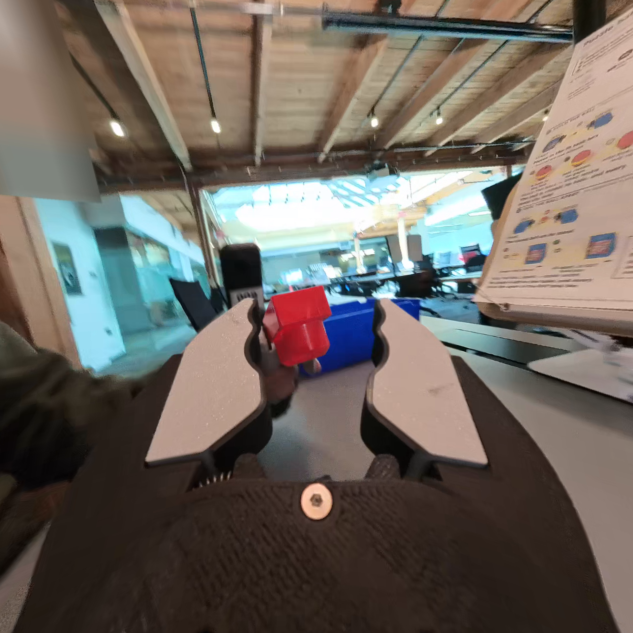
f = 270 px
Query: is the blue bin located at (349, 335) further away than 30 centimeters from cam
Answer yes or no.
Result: Yes.
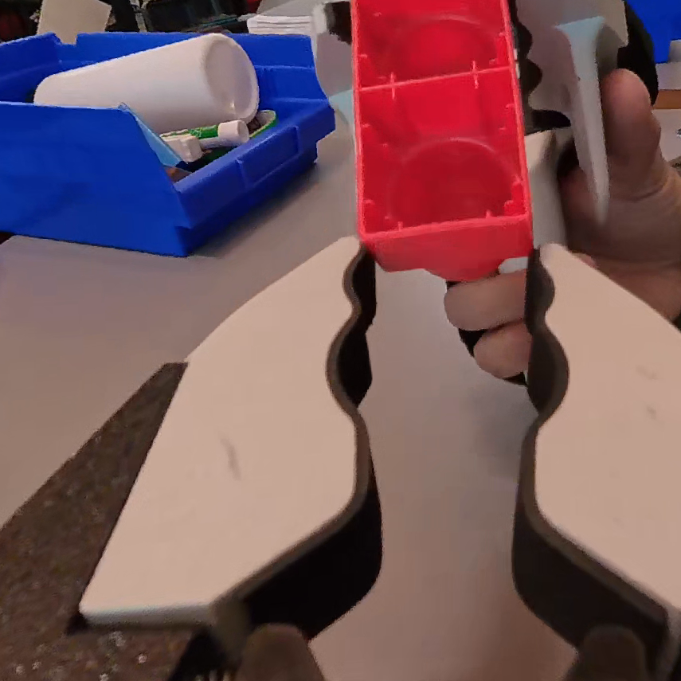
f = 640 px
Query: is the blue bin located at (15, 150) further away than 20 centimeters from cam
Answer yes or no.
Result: Yes.
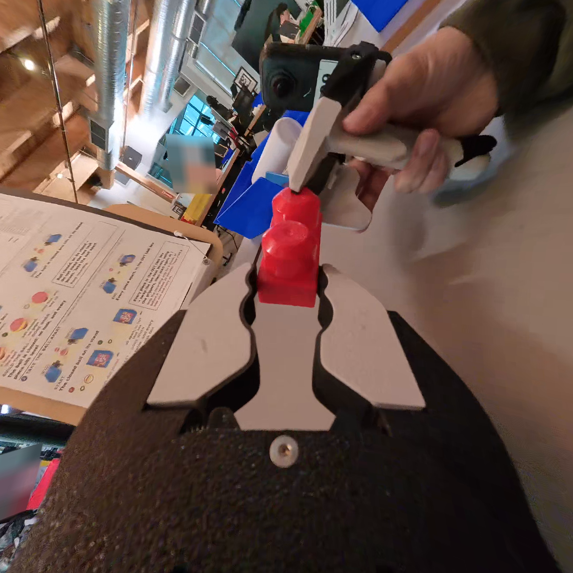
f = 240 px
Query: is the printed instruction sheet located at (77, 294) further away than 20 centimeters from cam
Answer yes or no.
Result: Yes.
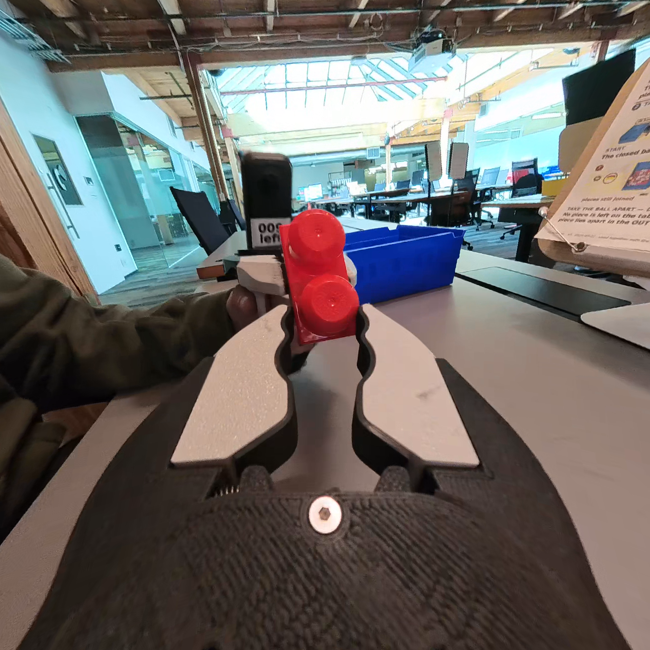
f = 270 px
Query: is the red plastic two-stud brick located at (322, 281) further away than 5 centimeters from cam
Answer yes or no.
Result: Yes.
